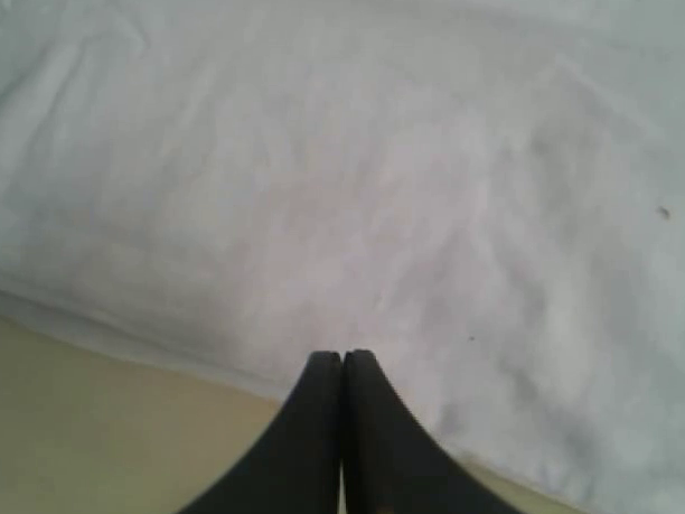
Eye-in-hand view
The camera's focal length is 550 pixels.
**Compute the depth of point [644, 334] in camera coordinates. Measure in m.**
0.152 m

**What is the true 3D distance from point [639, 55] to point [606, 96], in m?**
0.015 m

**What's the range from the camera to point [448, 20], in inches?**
6.4 in

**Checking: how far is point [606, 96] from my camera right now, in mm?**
155 mm

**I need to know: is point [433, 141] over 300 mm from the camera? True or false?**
false

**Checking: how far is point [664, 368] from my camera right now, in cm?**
15.2 cm

